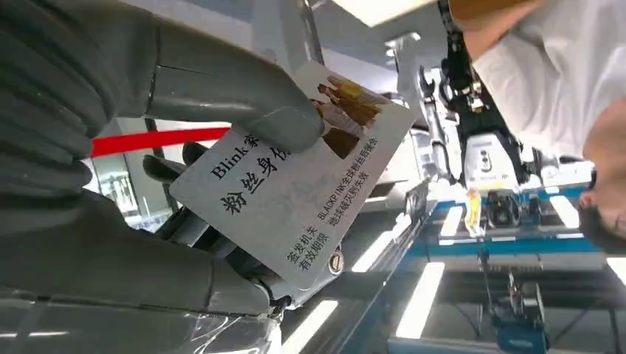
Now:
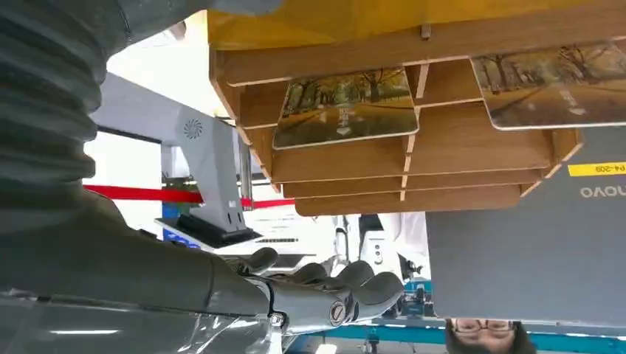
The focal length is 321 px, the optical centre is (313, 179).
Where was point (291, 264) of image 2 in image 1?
[385, 193]
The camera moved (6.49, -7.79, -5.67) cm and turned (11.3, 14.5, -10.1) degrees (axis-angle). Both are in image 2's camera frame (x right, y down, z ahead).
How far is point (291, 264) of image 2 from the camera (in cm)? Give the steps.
Match in image 1: (385, 193)
Lens distortion: small
With the camera's turn undone = (385, 193) rotated by (-11.3, -14.5, 10.1) degrees = (294, 262)
Parallax in x = 294 − 291 = 3 px, too small to triangulate
Depth by eye ≈ 798.1 cm
